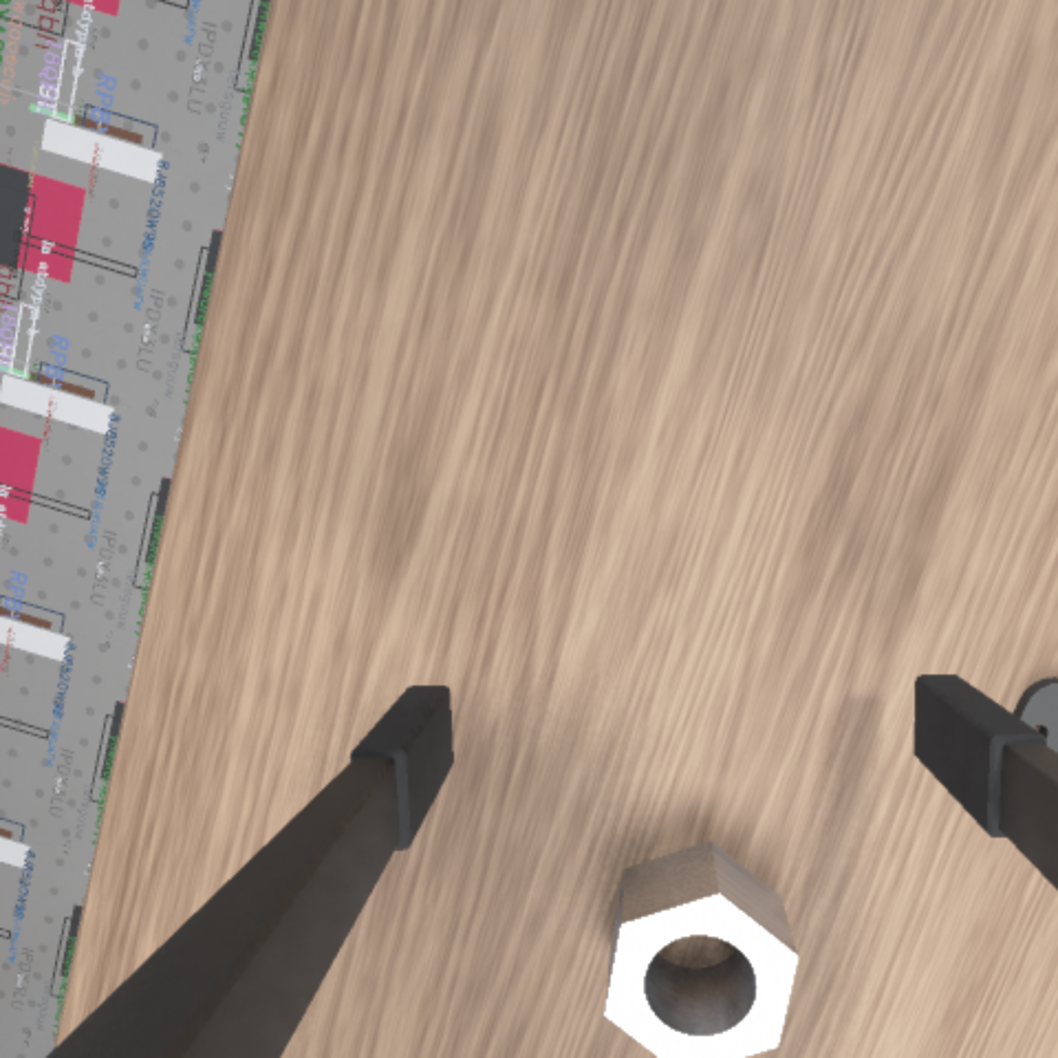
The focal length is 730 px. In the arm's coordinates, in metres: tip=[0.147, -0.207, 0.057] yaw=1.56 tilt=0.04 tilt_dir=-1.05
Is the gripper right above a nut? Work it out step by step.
Nut: at (710, 995)
Spot straight below the gripper: (676, 663)
Offset right in the picture ~ 0.007 m
Offset up in the picture ~ -0.078 m
Picture right, in the arm's axes = (cos(yaw), sin(yaw)) = (cos(1.56), sin(1.56)) = (0.011, 1.000)
Picture up, in the arm's axes = (-sin(yaw), cos(yaw)) = (-1.000, 0.011)
Move = offset right * picture right + offset up * picture up = 0.007 * (0.011, 1.000) + (-0.078) * (-1.000, 0.011) = (0.078, 0.006) m
Target = tip + move = (0.147, -0.207) + (0.078, 0.006) = (0.225, -0.201) m
Length of the move = sqrt(0.078**2 + 0.006**2) = 0.078 m
Lined up (within 0.02 m)? 0.078 >= 0.02, so no
